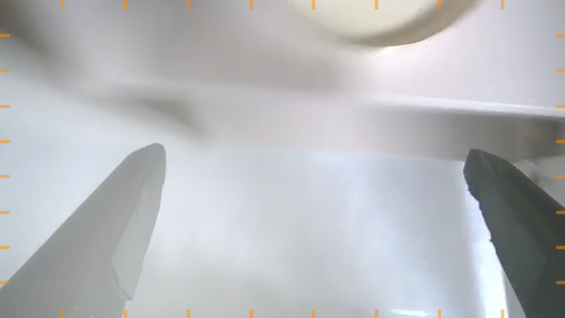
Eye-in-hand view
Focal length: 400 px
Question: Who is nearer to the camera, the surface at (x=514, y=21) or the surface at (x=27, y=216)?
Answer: The surface at (x=514, y=21).

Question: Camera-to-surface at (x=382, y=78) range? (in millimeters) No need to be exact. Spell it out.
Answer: Two hundred seventy-six millimetres.

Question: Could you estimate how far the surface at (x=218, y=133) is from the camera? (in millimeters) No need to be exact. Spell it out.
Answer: Five hundred eighty-six millimetres.

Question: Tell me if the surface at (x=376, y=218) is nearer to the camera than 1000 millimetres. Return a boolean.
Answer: True

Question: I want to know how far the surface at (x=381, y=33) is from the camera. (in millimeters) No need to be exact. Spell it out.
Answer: Two hundred eighty-two millimetres.

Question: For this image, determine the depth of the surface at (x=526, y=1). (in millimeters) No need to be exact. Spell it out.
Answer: Two hundred sixty-five millimetres.

